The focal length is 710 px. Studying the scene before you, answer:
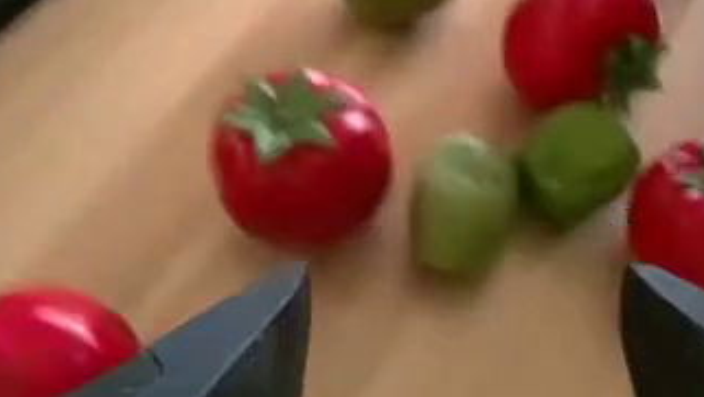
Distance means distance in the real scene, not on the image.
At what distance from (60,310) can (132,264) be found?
0.072 m

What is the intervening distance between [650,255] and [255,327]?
21.1 cm

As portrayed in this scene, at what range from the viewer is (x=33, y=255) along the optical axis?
295 mm

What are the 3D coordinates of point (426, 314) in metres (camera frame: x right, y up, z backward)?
(0.030, -0.045, -0.280)

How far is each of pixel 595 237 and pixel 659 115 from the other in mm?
77

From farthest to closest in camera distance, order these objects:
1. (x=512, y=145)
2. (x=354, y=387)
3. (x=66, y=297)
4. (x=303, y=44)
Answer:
(x=303, y=44) > (x=512, y=145) > (x=354, y=387) > (x=66, y=297)

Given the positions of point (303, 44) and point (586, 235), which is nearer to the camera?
point (586, 235)

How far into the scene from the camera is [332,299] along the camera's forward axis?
28.3cm

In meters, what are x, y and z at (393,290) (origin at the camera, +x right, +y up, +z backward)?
(0.017, -0.037, -0.284)

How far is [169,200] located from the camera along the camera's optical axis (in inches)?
12.04

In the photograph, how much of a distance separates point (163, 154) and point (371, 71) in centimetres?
10.3

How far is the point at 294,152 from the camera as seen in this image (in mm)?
247

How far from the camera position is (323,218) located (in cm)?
25.8

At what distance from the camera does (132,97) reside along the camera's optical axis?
333 mm

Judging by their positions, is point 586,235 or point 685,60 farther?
point 685,60

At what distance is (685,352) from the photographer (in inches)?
3.24

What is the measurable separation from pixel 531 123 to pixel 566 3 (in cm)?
6.1

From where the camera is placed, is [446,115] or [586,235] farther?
[446,115]

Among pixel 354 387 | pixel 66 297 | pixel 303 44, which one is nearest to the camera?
pixel 66 297

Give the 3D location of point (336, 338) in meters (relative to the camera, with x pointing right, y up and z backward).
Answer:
(-0.005, -0.054, -0.275)

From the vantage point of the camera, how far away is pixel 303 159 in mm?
247

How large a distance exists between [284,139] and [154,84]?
4.61 inches

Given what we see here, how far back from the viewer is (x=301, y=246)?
272mm
